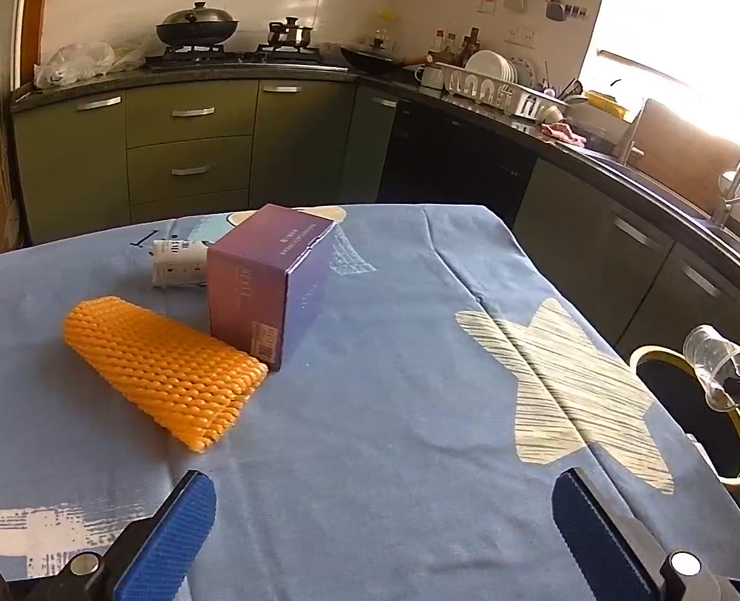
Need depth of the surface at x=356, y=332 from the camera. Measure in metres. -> 0.305 m
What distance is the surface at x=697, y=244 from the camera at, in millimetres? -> 629 mm
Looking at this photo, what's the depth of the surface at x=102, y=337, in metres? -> 0.218 m
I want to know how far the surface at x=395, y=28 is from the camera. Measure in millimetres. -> 1819 mm
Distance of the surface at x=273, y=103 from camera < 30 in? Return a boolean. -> false
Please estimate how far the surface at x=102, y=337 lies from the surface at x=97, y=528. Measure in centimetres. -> 11.5 cm
